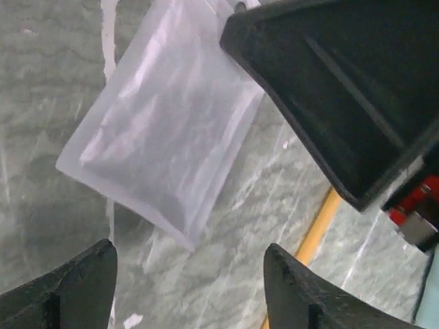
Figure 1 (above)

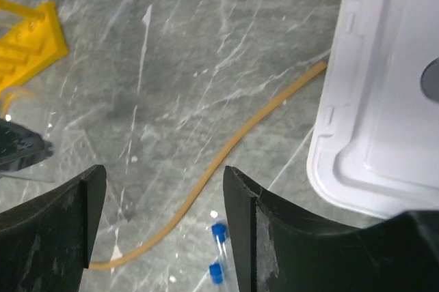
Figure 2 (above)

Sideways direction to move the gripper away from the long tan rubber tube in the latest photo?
right

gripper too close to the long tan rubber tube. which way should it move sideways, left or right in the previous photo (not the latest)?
left

